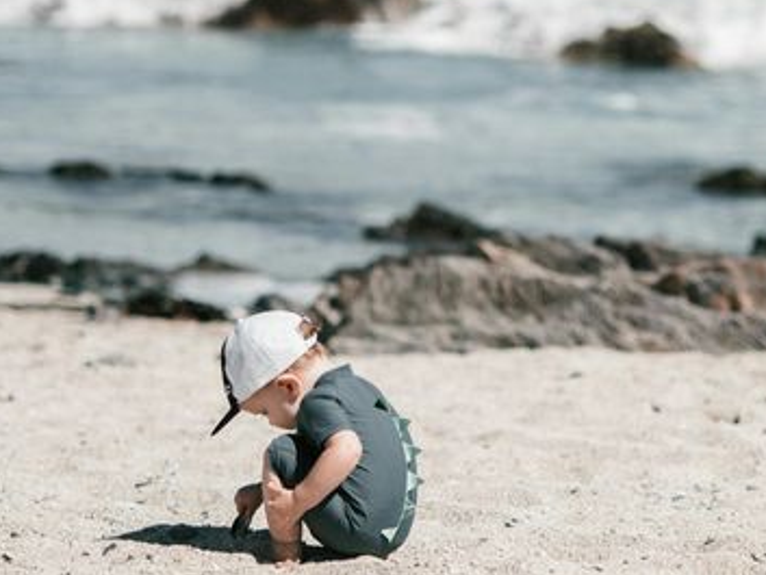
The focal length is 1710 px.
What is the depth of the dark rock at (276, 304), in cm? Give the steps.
Opposite edges: (248, 307), (305, 307)
True span ~ 31.7 cm
Span in pixels = 305 - 248 = 57 px
Distance from the camera = focal length * true span / span in pixels = 1710 * 31.7 / 57 = 951.0 cm
